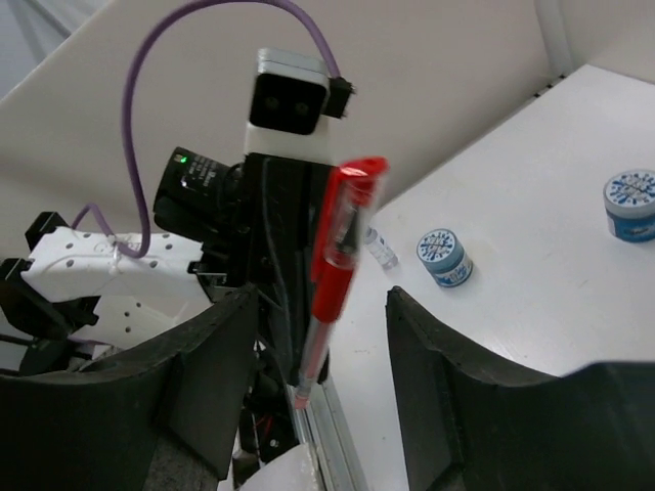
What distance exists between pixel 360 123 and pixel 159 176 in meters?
0.379

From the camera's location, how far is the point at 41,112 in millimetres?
610

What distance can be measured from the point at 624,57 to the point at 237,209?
747 millimetres

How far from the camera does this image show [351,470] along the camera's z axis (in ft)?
1.774

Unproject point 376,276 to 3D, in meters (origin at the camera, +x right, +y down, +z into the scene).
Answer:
(0.071, 0.062, 0.727)

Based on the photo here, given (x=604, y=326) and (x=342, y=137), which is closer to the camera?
(x=604, y=326)

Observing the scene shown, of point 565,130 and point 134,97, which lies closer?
point 134,97

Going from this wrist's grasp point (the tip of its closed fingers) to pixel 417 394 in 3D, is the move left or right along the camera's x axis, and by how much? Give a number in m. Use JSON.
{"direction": "right", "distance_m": 0.023}

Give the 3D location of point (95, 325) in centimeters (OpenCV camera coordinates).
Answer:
(-28.5, 9.8, 47.0)

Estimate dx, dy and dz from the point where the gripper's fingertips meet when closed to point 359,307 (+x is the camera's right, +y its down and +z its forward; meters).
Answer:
(0.046, 0.094, 0.554)

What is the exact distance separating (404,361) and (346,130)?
2.317 feet

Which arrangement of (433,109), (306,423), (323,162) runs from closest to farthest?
(323,162)
(306,423)
(433,109)

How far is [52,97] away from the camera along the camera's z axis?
1.981 ft

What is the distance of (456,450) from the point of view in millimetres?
60

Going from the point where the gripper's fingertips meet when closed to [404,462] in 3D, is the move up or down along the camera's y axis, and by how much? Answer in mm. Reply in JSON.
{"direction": "down", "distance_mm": 36}

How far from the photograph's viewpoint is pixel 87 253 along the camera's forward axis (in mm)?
384

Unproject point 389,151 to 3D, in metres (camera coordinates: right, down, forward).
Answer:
(0.107, -0.183, 0.812)

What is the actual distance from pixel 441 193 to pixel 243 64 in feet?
1.367

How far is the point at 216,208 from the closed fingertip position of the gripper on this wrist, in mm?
179

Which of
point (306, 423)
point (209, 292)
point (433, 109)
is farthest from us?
point (433, 109)

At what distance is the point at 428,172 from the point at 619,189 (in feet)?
1.348

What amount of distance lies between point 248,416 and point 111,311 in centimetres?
30.1

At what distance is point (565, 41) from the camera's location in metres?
0.767

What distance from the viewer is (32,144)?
2.070ft

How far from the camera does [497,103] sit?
2.682 ft

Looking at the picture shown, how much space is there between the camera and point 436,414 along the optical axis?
68mm
